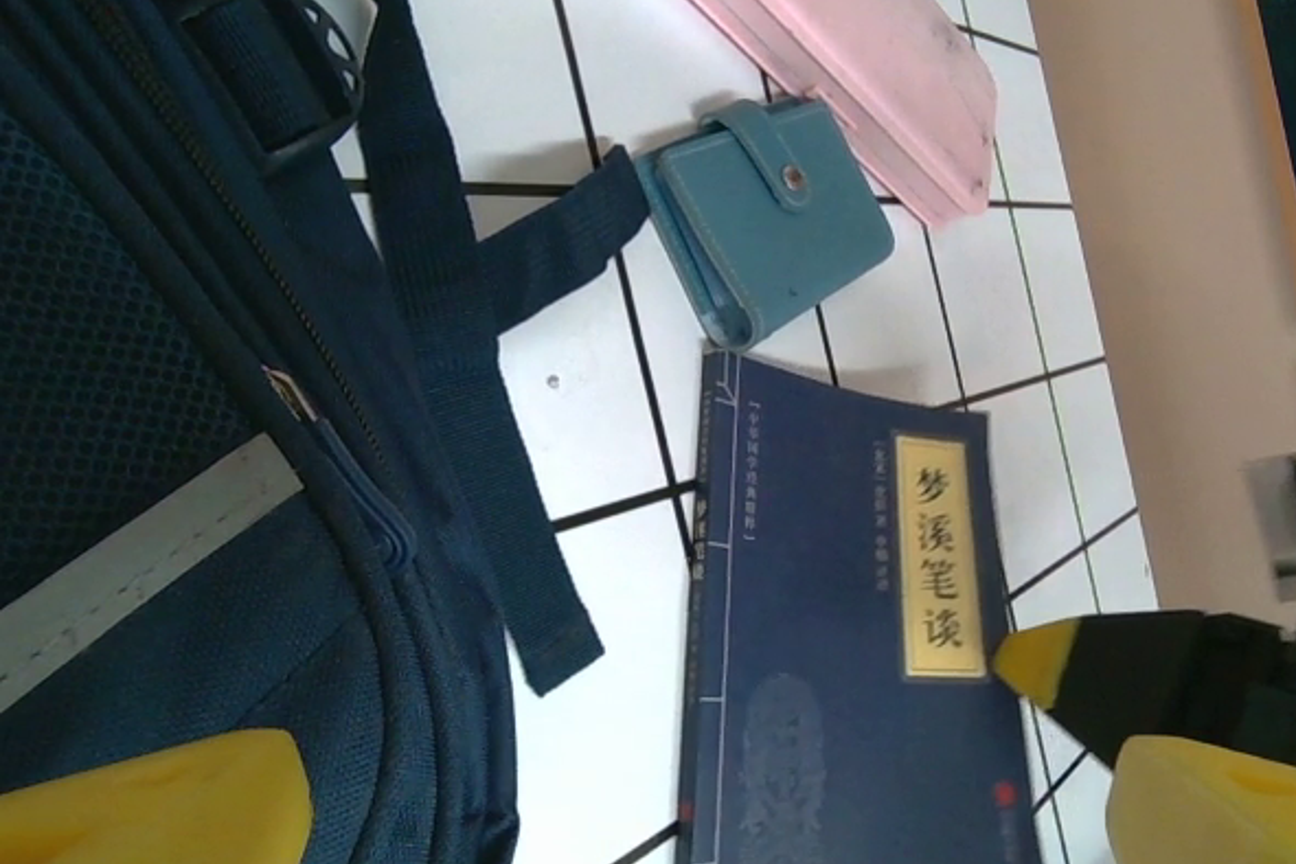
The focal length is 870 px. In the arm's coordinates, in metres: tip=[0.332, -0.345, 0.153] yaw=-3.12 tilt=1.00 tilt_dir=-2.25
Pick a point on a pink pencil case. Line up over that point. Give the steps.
Pink pencil case: pixel (832, 49)
Spot straight below the gripper: (420, 739)
Gap right in the picture ~ 0.169 m
Gap up in the picture ~ 0.244 m
Picture right, in the arm's axes = (cos(yaw), sin(yaw)) = (cos(-3.12), sin(-3.12)) = (-1.000, -0.022)
Picture up, in the arm's axes = (-sin(yaw), cos(yaw)) = (0.022, -1.000)
Move = gap right * picture right + gap up * picture up = 0.169 * (-1.000, -0.022) + 0.244 * (0.022, -1.000) = (-0.164, -0.248) m
New position = tip + move = (0.332, -0.345) + (-0.164, -0.248) = (0.168, -0.593) m
Length of the move = sqrt((-0.164)**2 + (-0.248)**2) = 0.297 m
Lined up to begin with (within 0.02 m)? 0.297 >= 0.02, so no
